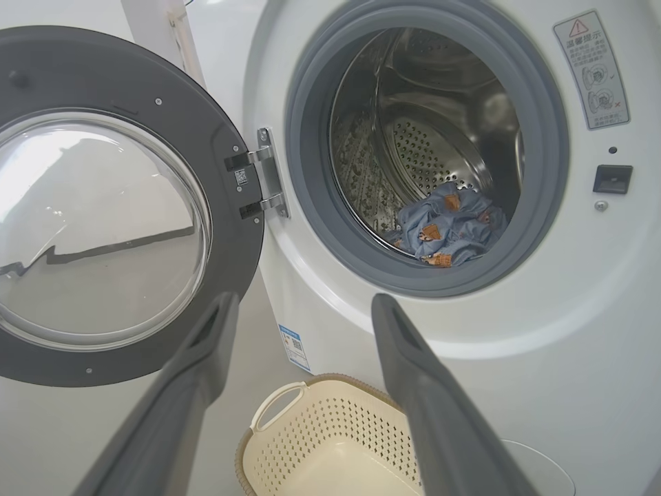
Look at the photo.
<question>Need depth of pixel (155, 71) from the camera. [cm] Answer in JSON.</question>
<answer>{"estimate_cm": 40.3}</answer>
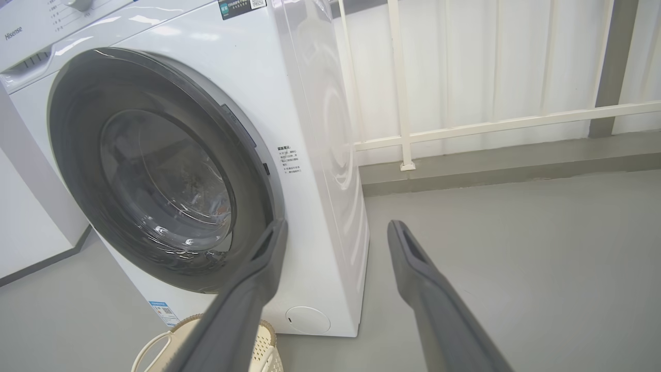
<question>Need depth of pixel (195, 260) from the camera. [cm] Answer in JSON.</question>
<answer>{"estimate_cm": 54.9}</answer>
